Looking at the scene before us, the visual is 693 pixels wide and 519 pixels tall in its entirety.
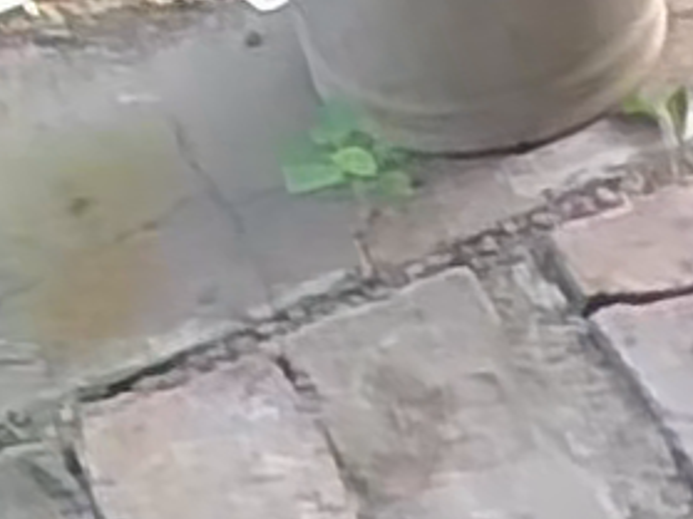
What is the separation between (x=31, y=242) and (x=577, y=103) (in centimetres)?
33.3

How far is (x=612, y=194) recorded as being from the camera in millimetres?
1031

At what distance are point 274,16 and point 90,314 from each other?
10.92 inches

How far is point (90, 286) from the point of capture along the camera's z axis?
3.521 ft

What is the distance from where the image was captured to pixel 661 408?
924mm

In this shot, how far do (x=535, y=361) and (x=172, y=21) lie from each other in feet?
1.41

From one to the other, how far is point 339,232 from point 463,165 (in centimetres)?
9.3

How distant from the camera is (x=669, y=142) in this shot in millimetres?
1044

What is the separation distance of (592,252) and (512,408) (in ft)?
0.34

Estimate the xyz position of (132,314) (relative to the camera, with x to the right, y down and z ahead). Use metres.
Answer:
(-0.117, 0.030, 1.042)

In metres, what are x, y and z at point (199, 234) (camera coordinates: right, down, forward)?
(-0.084, -0.015, 1.086)

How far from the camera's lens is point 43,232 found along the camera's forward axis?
3.654 feet

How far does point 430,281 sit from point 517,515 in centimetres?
14.9

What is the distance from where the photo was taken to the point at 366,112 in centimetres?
109.2

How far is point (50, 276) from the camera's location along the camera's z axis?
1.09 m

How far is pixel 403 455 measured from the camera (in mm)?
925

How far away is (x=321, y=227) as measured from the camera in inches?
41.38

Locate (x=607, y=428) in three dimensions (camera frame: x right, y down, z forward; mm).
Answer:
(132, 86, 921)
